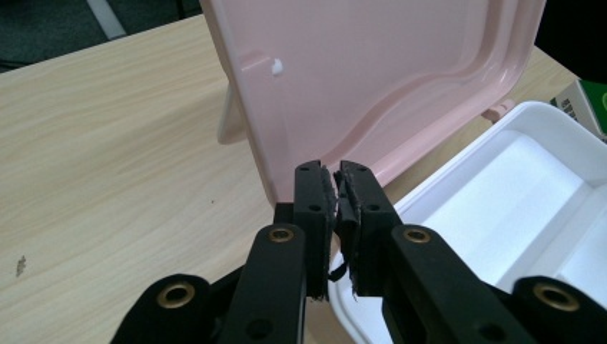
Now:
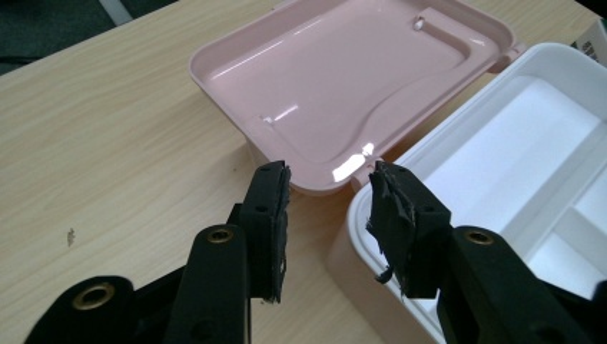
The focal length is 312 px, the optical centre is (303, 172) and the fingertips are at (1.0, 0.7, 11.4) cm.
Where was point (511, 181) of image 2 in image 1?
[499, 239]
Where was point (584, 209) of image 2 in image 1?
[570, 275]
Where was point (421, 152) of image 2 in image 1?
[415, 200]
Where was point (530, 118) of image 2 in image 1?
[517, 173]
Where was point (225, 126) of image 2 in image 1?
[207, 154]
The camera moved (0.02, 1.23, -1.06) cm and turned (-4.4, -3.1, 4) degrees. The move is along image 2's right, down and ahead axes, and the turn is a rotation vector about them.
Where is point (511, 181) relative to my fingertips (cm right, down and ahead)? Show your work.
Match in image 1: (499, 239)
Lens distortion: small
Without the rotation = (499, 239) rotated by (4.4, 3.1, -4) degrees = (524, 202)
Parallax in y = 202 − 181 = 21 px
Pixels from centre = 202 − 172 = 30 px
Depth = (focal length × move down − pixels from centre × move ahead) ÷ parallax = (312 × 1.23 − 30 × (-1.06)) ÷ 21 = (383.76 − (-31.8)) ÷ 21 = 415.56 ÷ 21 = 19.8 cm
Right of the camera ≈ 13.4 cm
Down from the camera ≈ 0.6 cm
Offset = (right, down, depth) − fingertips = (13.4, 0.6, 19.8) − (1.0, 0.7, 11.4) = (12.4, -0.1, 8.4) cm
Would closing now pinch that exact spot? no
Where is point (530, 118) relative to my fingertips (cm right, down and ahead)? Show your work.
Match in image 1: (517, 173)
Lens distortion: small, but the shift is too small to rely on once the turn is undone
Estimated depth ≈ 22.1 cm
Right of the camera ≈ 16.3 cm
Down from the camera ≈ -3.9 cm
Offset = (right, down, depth) − fingertips = (16.3, -3.9, 22.1) − (1.0, 0.7, 11.4) = (15.3, -4.6, 10.7) cm
Would closing now pinch that exact spot? no
